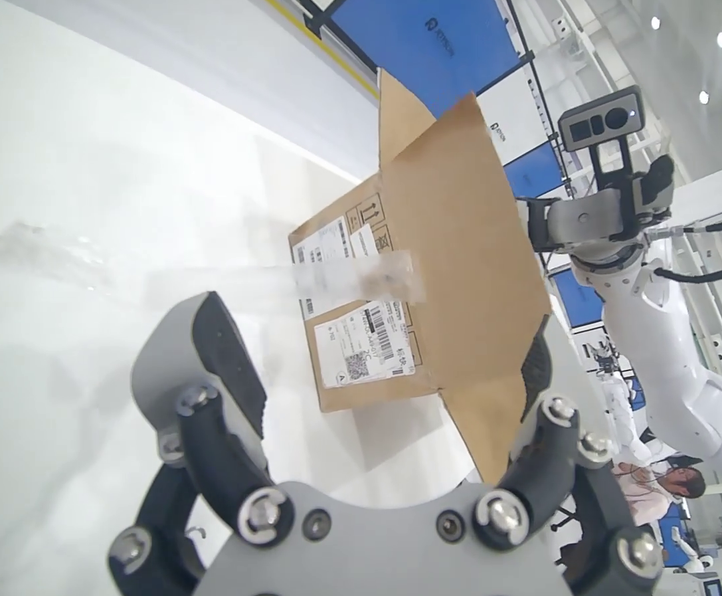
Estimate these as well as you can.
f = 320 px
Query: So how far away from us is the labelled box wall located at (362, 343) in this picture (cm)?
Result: around 35.3cm
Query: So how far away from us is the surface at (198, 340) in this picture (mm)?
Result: around 87mm
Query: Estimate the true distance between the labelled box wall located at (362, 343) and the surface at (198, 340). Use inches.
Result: around 10.7in
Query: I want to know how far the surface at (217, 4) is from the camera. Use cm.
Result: around 140.9cm
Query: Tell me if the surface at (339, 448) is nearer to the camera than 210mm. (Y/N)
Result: N
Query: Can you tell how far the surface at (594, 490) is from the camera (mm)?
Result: around 69mm
